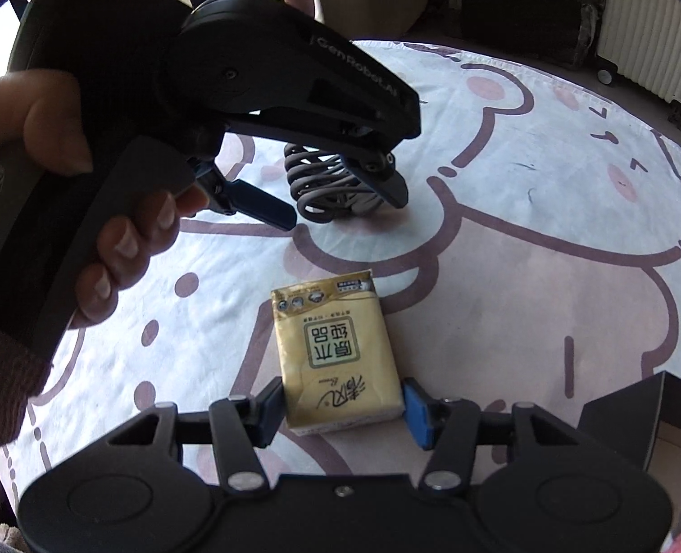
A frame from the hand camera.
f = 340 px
Operator: Check which of the yellow tissue pack at pixel 336,355 and the surface at 249,305 is farther from the camera.
(A) the yellow tissue pack at pixel 336,355
(B) the surface at 249,305
Robot: (B)
Operator: Where along the depth axis is the surface at 165,364, counting from the camera?
(A) 0.803 metres
(B) 0.193 metres
(C) 0.394 metres
Robot: (B)
Operator: In this picture, how far from the camera is the surface at 334,167?
(A) 0.121 metres
(B) 0.196 metres
(C) 0.075 metres
Robot: (B)
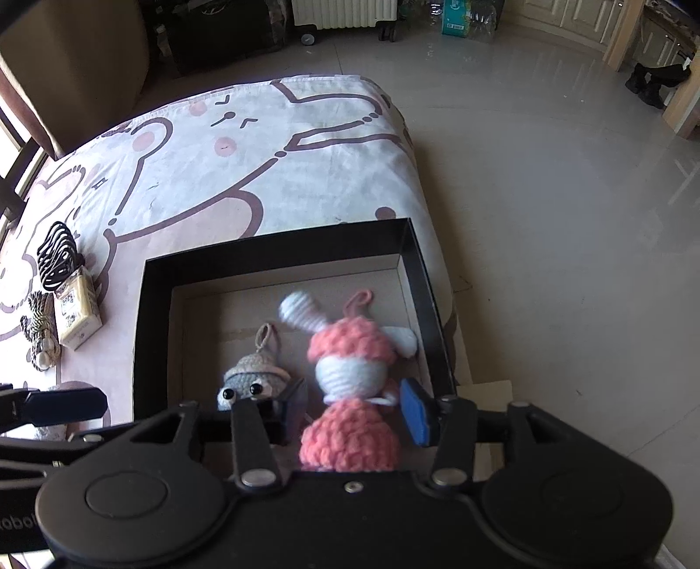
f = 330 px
Operator: Check which of the black box at pixel 280,258 and the grey crochet doll at pixel 251,381 is farther from the camera.
(A) the grey crochet doll
(B) the black box
Robot: (B)
Operator: Where along the depth axis is the surface at 624,239, counting from the camera?
(A) 0.508 metres
(B) 0.882 metres
Robot: (A)
Operator: In this picture, how far from the camera is the surface at 449,255?
(A) 1.587 metres
(B) 0.490 metres
(C) 0.882 metres
(D) 0.272 metres
Robot: (B)
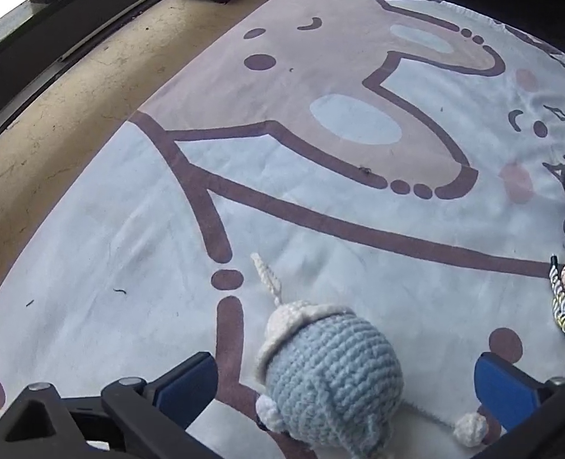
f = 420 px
Operator: Check which of the blue crochet ball at pixel 331,378 and the surface at 453,416 is farther from the camera.
(A) the blue crochet ball at pixel 331,378
(B) the surface at 453,416
Robot: (B)
Operator: Where along the depth axis is the surface at 420,417, counting from the camera?
(A) 0.040 metres
(B) 0.082 metres
(C) 0.165 metres
(D) 0.334 metres
Robot: (C)
Operator: In this picture, how far from the camera is the surface at 428,7?
(A) 0.261 metres
(B) 0.405 metres
(C) 0.976 metres
(D) 0.629 metres
Robot: (B)
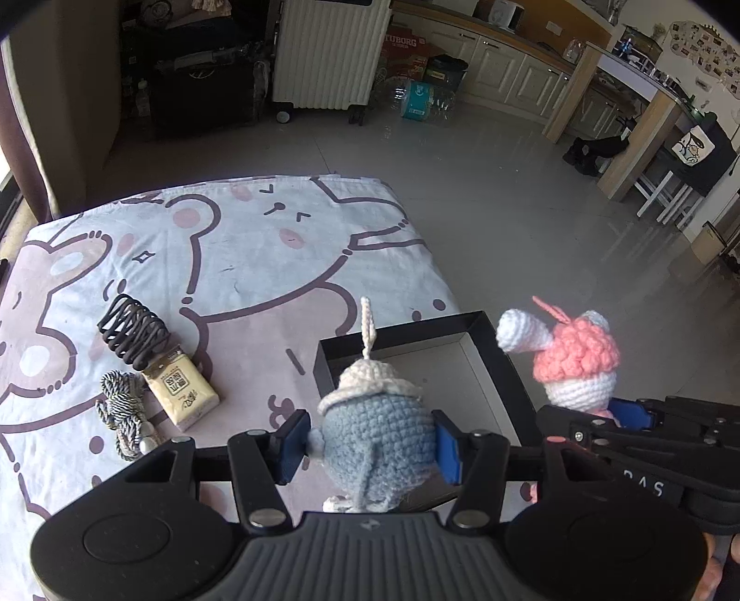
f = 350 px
Operator: Check which of the surface at 414,95 and the tissue pack at pixel 180,393 is farther from the camera.
(A) the surface at 414,95
(B) the tissue pack at pixel 180,393
Robot: (A)
Operator: Where along the depth axis is the blue doll at pixel 376,432, counting from the camera?
(A) 0.118 metres
(B) 0.236 metres
Robot: (A)
Operator: In this picture, how far from the camera is the surface at 84,219?
(A) 0.420 metres
(B) 0.206 metres
Robot: (A)
